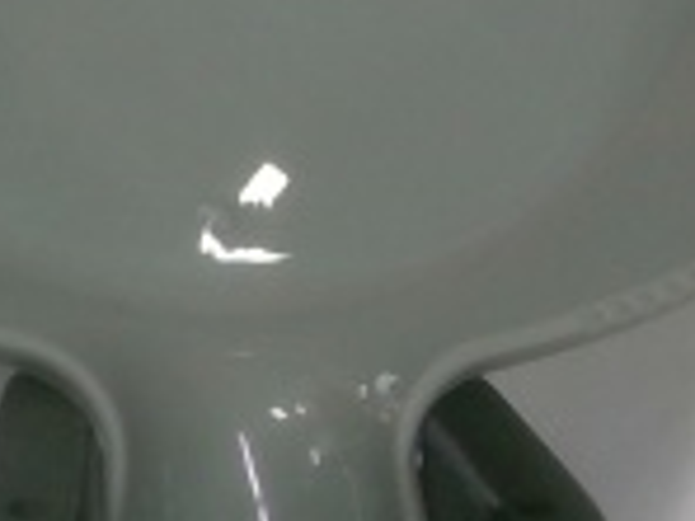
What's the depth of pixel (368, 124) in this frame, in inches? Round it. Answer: Approximately 6 inches.
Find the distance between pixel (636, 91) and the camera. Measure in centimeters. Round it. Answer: Approximately 15 centimeters.
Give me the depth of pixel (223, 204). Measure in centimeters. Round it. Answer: Approximately 14 centimeters.
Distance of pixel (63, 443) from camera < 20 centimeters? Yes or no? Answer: Yes.
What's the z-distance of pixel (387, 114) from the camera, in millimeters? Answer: Approximately 147 millimeters.
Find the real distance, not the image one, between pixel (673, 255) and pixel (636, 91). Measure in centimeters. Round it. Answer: Approximately 5 centimeters.
